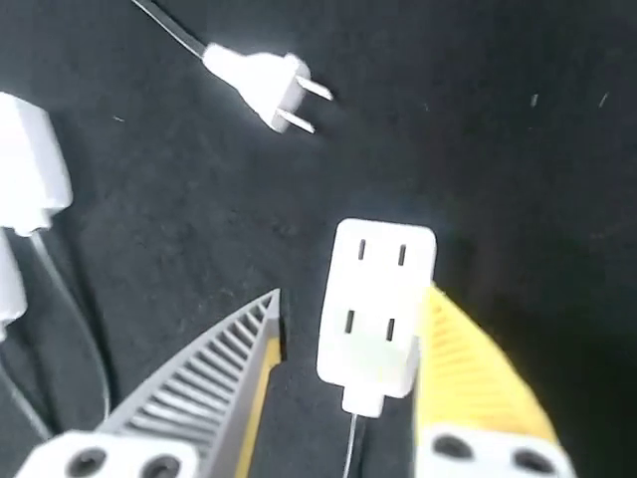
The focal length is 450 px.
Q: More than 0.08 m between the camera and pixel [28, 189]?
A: Yes.
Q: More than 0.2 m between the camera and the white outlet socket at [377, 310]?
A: No.
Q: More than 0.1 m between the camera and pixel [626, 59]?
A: Yes.
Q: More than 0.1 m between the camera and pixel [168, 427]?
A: No.
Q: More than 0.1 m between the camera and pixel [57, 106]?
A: Yes.
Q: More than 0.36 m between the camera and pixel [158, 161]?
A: No.
